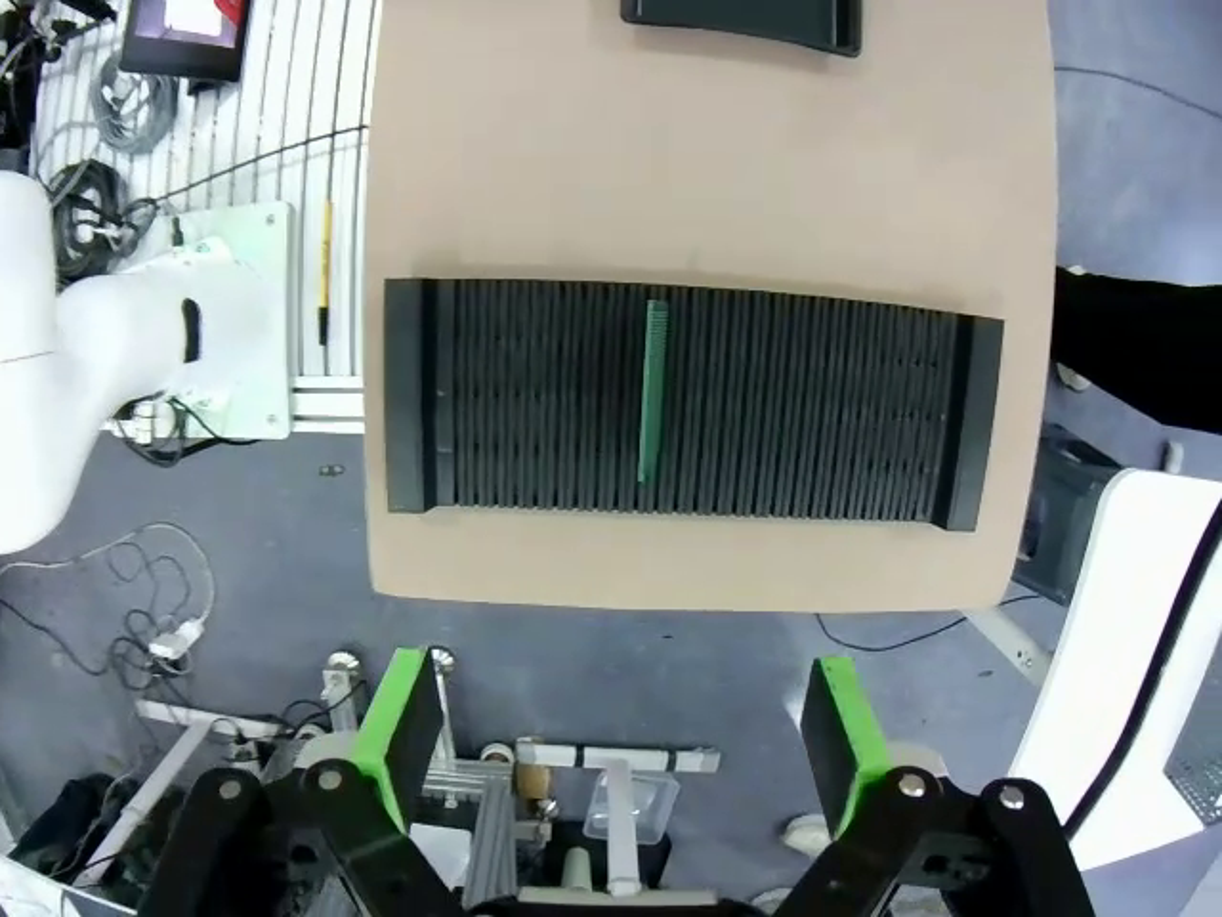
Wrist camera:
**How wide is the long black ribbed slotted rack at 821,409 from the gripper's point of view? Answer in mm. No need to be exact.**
Around 176 mm, I'd say.

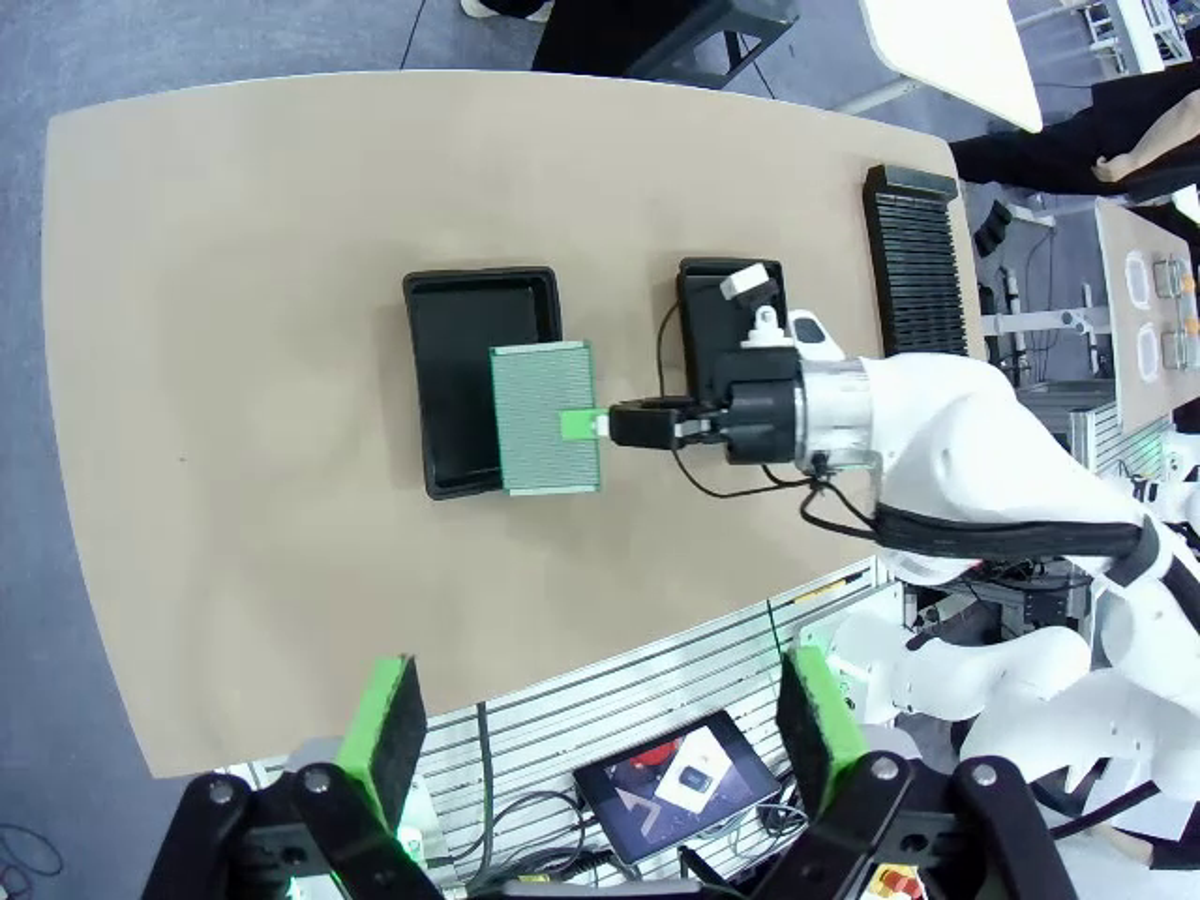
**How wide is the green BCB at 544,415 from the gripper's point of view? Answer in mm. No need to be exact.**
Around 82 mm, I'd say.

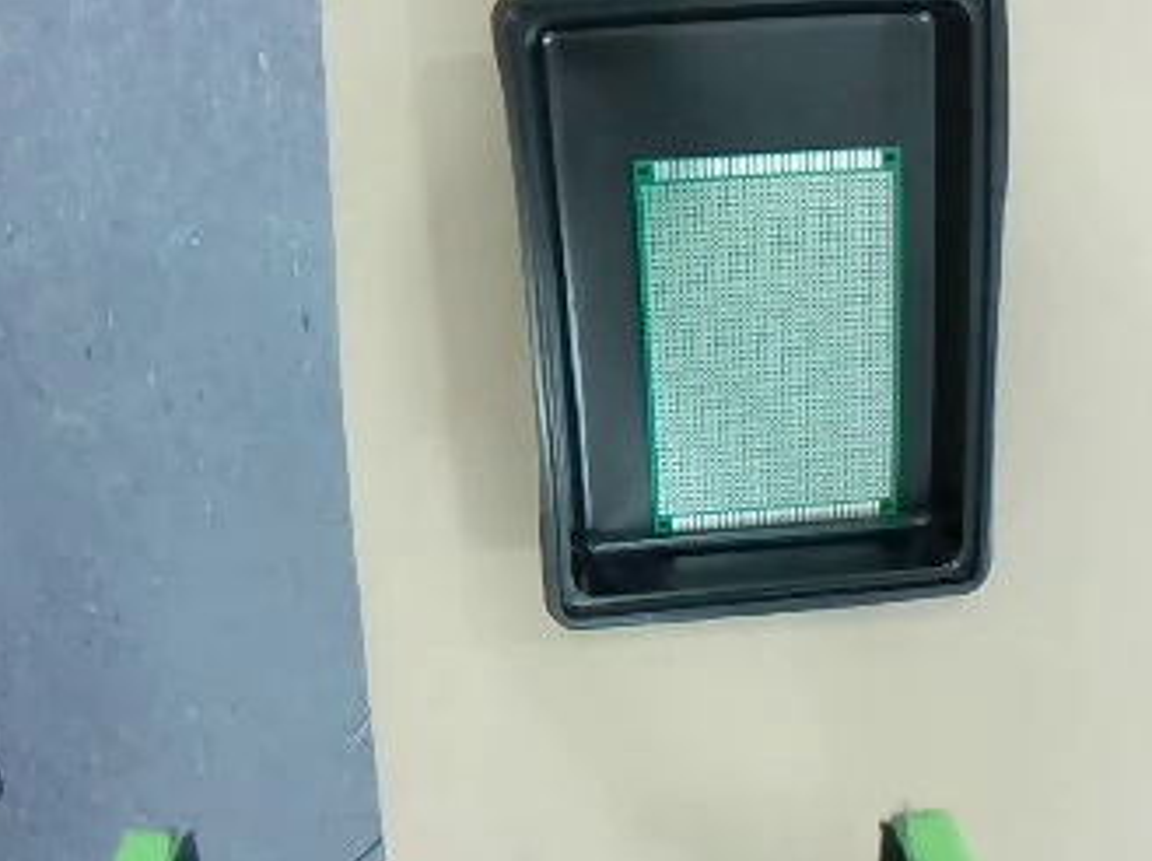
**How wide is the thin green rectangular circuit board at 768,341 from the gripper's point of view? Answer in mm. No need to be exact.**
Around 77 mm, I'd say.

